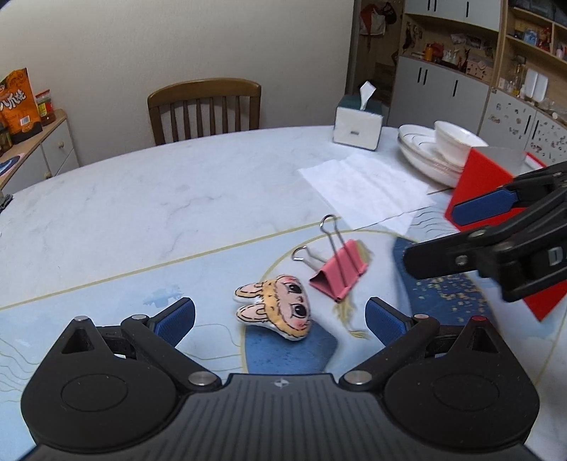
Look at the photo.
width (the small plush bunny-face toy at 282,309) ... 5.1 cm.
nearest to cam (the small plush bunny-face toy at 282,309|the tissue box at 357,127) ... The small plush bunny-face toy.
